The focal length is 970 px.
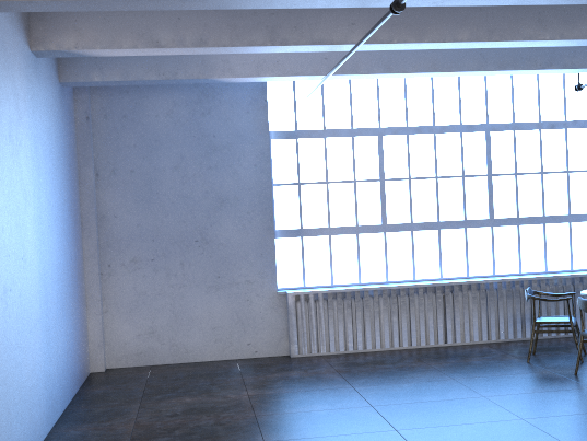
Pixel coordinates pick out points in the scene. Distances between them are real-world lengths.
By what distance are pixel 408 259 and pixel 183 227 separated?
10.1ft

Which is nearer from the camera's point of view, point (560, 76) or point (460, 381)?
point (460, 381)

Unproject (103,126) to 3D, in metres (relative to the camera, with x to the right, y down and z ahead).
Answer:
(-2.44, -1.20, 12.70)

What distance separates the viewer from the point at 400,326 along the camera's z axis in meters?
12.9

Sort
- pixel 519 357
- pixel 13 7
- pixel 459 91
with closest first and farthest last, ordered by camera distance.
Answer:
pixel 13 7 < pixel 519 357 < pixel 459 91

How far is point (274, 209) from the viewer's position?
1304cm

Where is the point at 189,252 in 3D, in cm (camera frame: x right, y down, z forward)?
(-136, 42, 1280)

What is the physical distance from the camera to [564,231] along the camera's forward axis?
1347 centimetres

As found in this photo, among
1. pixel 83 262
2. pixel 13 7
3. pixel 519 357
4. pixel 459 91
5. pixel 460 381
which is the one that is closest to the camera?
pixel 13 7

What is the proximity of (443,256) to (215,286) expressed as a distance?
3.14m

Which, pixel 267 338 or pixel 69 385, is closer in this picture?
pixel 69 385

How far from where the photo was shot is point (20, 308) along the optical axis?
25.5 feet

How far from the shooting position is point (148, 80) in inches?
441

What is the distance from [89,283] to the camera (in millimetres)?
12428

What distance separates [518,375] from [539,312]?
5.18 ft

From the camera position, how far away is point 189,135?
505 inches

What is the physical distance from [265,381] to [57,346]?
242cm

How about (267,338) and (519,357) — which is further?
(267,338)

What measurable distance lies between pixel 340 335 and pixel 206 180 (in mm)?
2707

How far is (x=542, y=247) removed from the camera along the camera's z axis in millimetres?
13428

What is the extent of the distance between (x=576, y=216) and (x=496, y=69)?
2995mm

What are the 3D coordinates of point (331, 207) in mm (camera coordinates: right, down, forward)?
(521, -175, 13121)

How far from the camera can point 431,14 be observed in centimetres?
952
